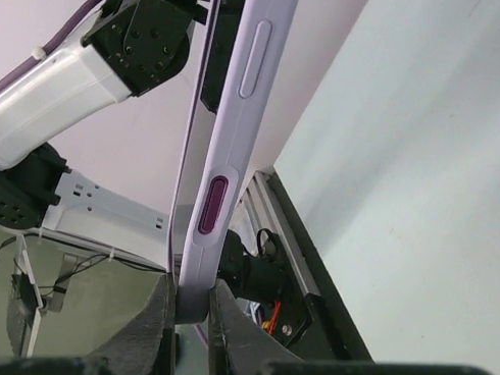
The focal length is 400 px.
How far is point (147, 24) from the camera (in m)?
0.266
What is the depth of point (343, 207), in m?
0.506
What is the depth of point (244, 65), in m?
0.095
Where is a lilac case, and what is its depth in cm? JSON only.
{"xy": [268, 11], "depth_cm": 8.9}
